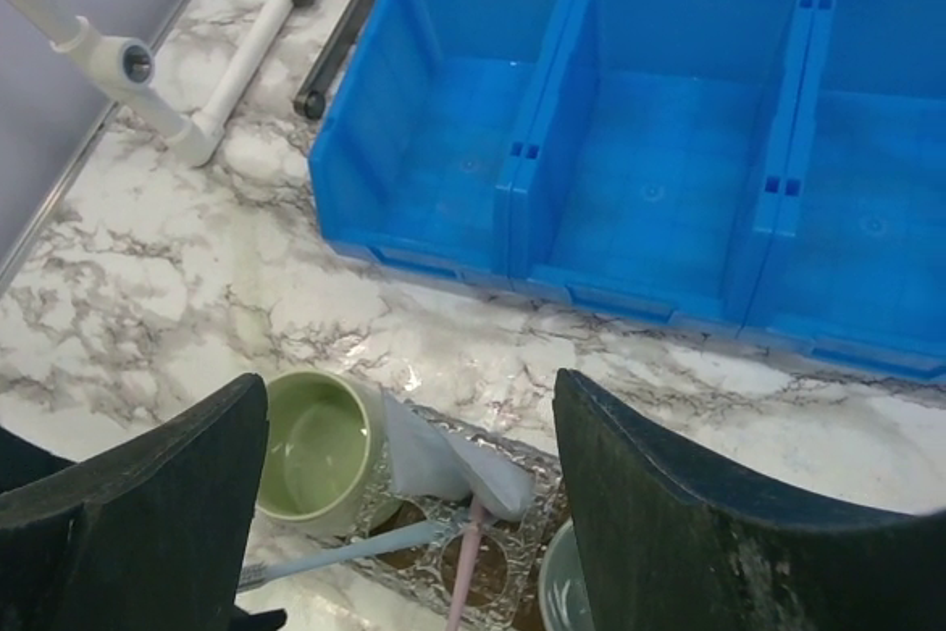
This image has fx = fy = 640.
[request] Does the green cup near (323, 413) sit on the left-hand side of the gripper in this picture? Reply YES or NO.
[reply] YES
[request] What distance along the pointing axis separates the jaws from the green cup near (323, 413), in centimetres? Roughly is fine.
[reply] 16 cm
